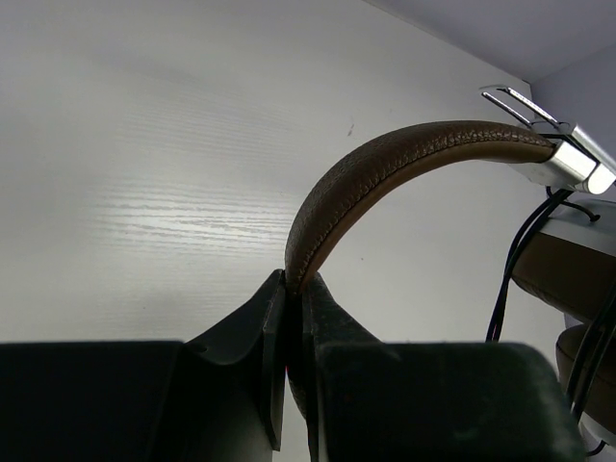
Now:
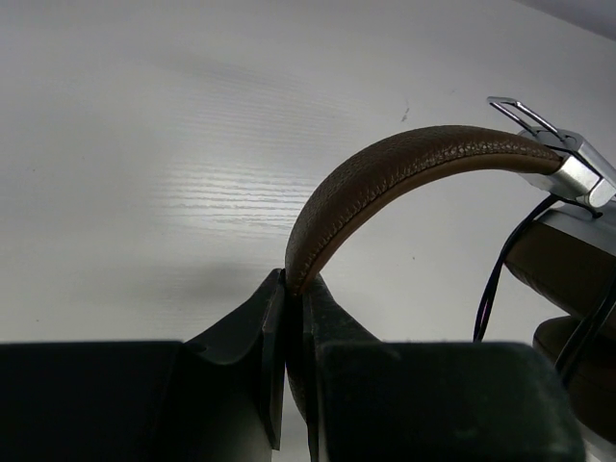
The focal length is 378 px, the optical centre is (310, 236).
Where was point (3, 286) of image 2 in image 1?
out of view
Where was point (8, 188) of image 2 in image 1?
out of view
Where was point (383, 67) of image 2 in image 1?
[330, 87]
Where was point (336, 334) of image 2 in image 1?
on the gripper
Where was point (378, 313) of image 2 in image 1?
hidden
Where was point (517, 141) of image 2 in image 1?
moved
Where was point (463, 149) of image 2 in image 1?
moved
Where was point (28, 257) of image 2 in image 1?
out of view
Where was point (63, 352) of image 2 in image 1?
on the gripper
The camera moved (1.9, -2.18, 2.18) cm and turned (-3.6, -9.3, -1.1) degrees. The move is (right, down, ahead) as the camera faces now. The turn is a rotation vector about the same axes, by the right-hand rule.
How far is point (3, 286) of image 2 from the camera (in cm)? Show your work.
Match in image 1: out of view, so can't triangulate
Depth by eye ≈ 24.3 cm
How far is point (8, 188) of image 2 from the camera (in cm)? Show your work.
Match in image 1: out of view, so can't triangulate
Depth by eye ≈ 24.8 cm
